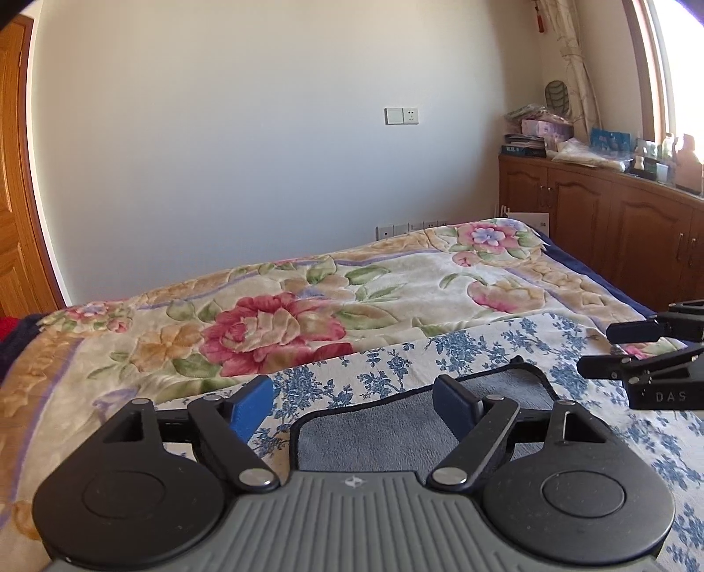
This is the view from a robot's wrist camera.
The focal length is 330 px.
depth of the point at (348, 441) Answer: 30.2cm, roughly.
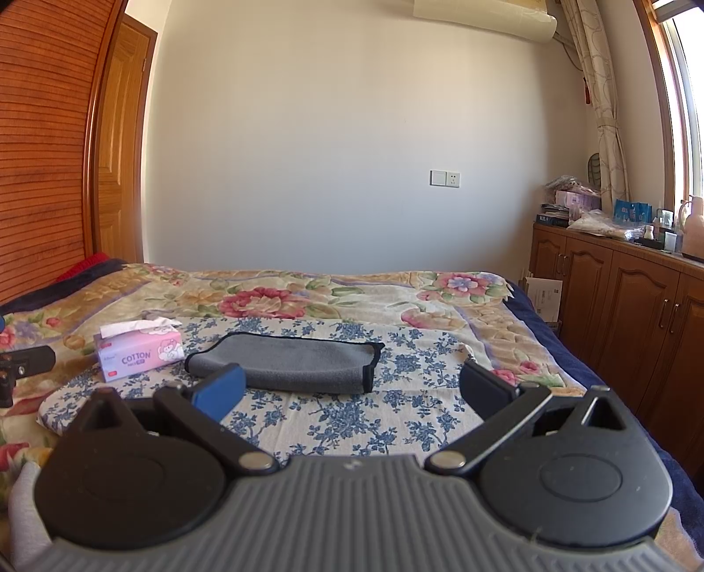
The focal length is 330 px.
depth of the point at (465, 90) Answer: 153.4cm, roughly.
